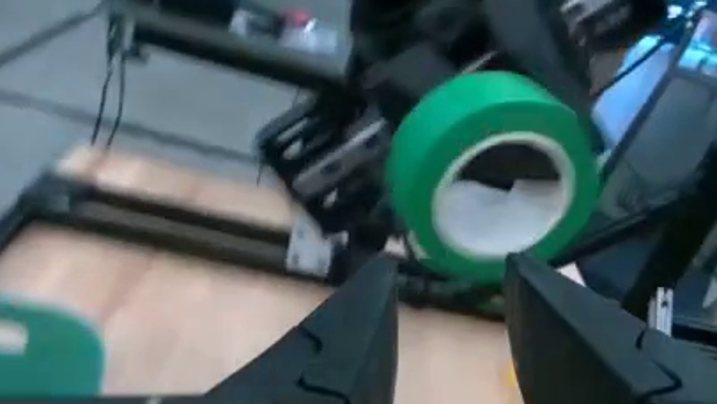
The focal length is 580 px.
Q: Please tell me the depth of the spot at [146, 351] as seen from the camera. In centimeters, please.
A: 54.8 cm or so.
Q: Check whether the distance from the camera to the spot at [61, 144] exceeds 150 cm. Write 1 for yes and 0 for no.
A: 1
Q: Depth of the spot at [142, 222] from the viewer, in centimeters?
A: Somewhere near 68.2 cm.
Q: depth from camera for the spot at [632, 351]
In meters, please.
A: 0.067 m from the camera.
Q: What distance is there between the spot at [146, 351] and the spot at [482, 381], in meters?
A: Close to 0.345 m.
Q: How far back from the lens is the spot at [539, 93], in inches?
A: It's about 6.5 in away.
